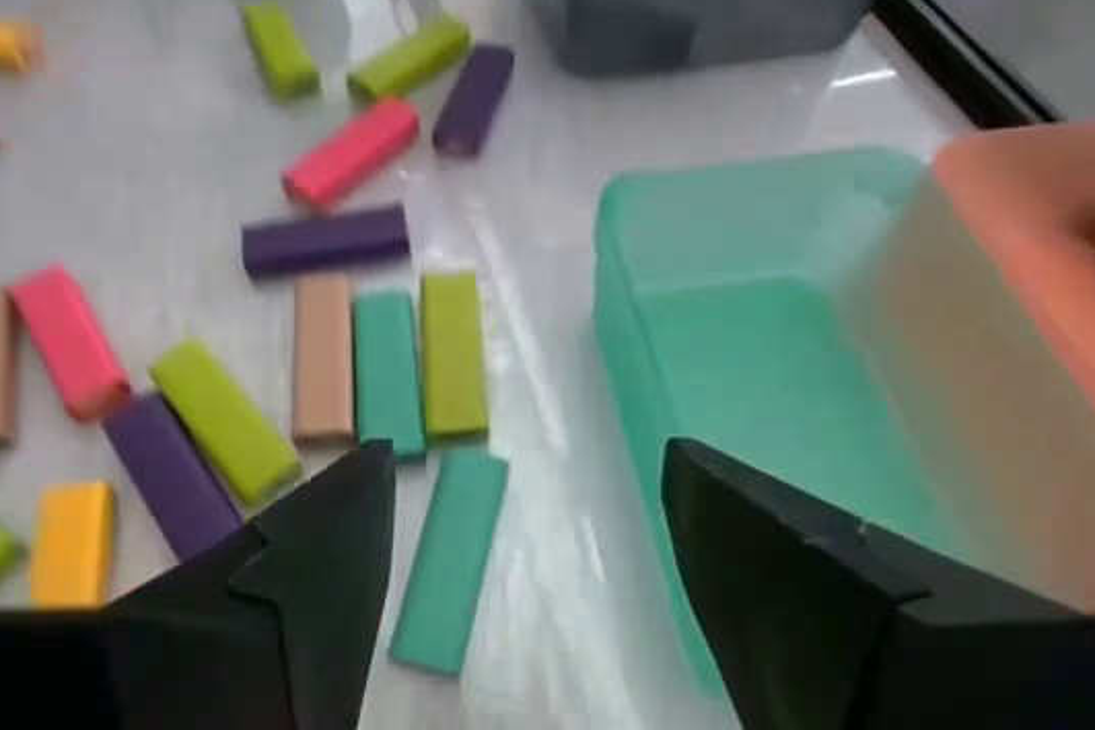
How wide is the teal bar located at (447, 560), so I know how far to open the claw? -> 2.4cm.
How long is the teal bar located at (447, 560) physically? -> 7.8cm.
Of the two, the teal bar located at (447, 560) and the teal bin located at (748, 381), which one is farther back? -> The teal bin.
